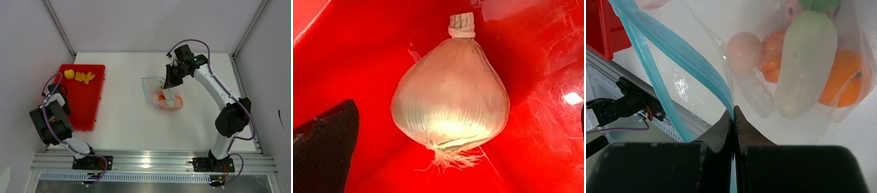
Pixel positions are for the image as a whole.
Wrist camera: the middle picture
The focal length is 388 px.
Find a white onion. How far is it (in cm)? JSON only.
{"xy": [450, 101], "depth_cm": 13.3}
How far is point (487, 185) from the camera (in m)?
0.172
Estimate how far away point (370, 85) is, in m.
0.155
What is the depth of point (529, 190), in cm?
17.4
